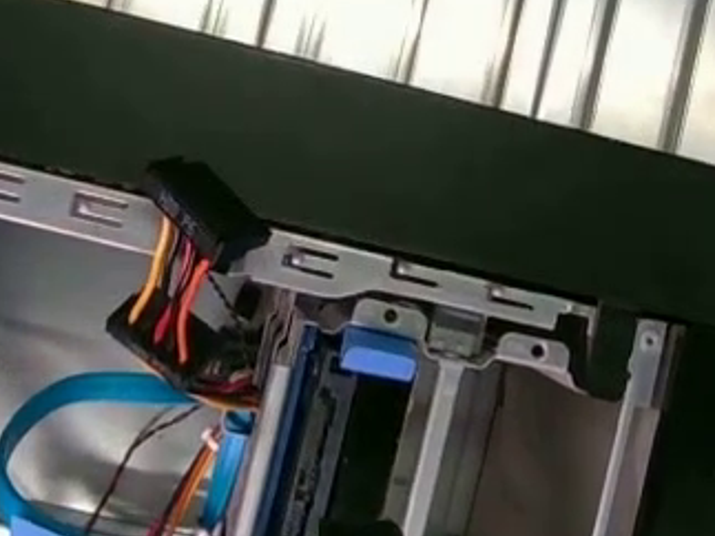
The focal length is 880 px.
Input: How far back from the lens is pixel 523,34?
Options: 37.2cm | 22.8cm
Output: 37.2cm
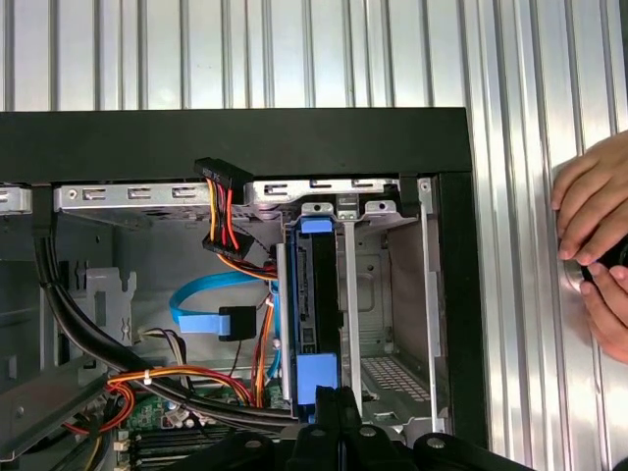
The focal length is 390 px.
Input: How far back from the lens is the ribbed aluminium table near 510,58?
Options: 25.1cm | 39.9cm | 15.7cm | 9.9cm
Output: 39.9cm
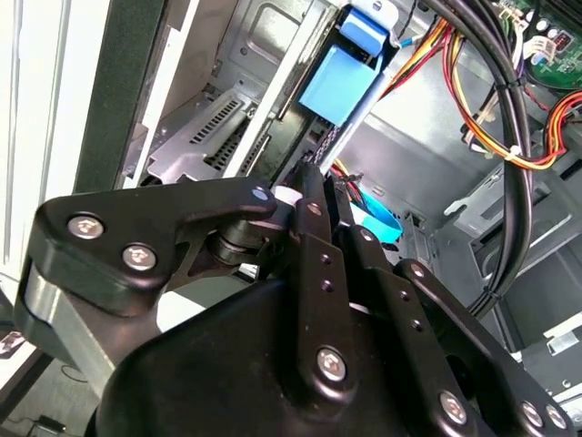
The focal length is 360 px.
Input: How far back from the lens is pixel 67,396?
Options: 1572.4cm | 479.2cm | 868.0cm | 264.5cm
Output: 264.5cm
